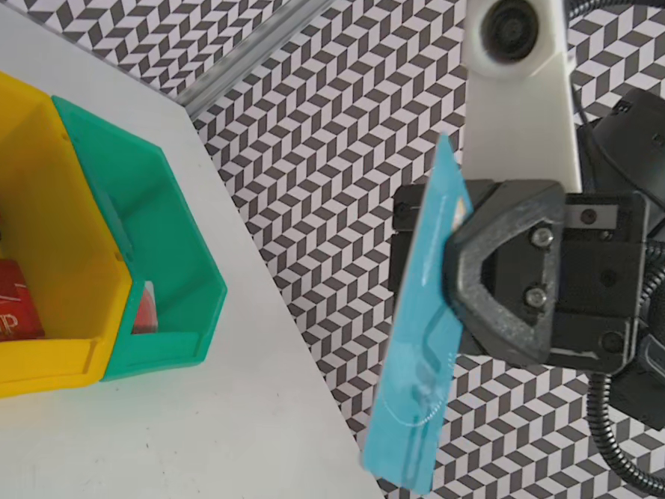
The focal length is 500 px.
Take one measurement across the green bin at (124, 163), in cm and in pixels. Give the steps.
True span ≈ 19.0 cm
Edges: (127, 131), (171, 367)
Span in pixels = √((171 − 127)² + (367 − 131)²) = 240 px
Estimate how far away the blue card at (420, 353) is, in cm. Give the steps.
True span ≈ 9.0 cm
Edges: (395, 483), (457, 164)
Span in pixels = √((457 − 395)² + (483 − 164)²) = 325 px
Depth = focal length × true span / span in pixels = 500 × 9.0 / 325 = 13.8 cm
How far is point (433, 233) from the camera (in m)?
0.15
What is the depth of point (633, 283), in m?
0.19
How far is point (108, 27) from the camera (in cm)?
65.1
